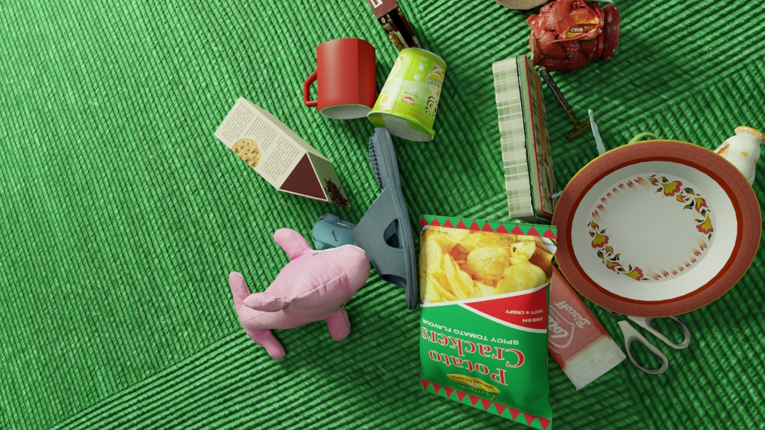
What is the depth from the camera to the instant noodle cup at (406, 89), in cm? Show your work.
Edges: (435, 54), (394, 136)
True size across the line of sight ≈ 13.1 cm
Size in pixels = √((435 − 394)² + (136 − 54)²) = 92 px
Focal length ≈ 550 px
Distance = focal length × true size / size in pixels = 550 × 13.1 / 92 = 78.3 cm
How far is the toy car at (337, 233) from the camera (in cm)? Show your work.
Edges: (311, 230), (354, 230)
True size across the line of sight ≈ 6.4 cm
Size in pixels = 354 − 311 = 43 px
Distance = focal length × true size / size in pixels = 550 × 6.4 / 43 = 81.9 cm
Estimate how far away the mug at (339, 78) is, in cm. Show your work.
Edges: (339, 39), (339, 119)
True size across the line of sight ≈ 12.0 cm
Size in pixels = 119 − 39 = 80 px
Distance = focal length × true size / size in pixels = 550 × 12.0 / 80 = 82.5 cm
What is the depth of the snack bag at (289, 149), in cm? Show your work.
Edges: (230, 109), (350, 205)
True size across the line of sight ≈ 23.0 cm
Size in pixels = √((350 − 230)² + (205 − 109)²) = 154 px
Distance = focal length × true size / size in pixels = 550 × 23.0 / 154 = 82.1 cm
